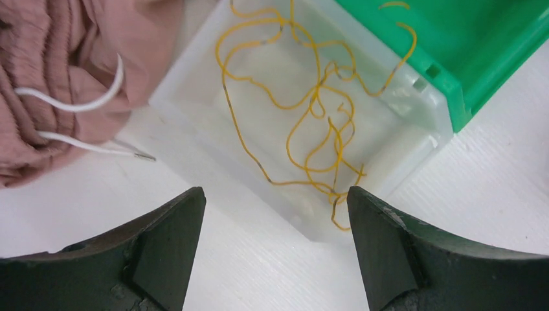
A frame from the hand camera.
1. How far ahead of your fingertips is the translucent white plastic tray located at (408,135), counting only the way the gripper faces? A rough figure will do.
7 centimetres.
2. How far ahead of your fingertips is the white drawstring located at (21,91), counting only the way the gripper faces? A rough figure will do.
9 centimetres.
3. How far ahead of your fingertips is the pink fabric garment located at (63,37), counting only the way the gripper faces? A rough figure will do.
13 centimetres.
4. Where's the translucent white plastic tray relative to the claw, left or right?
Right.
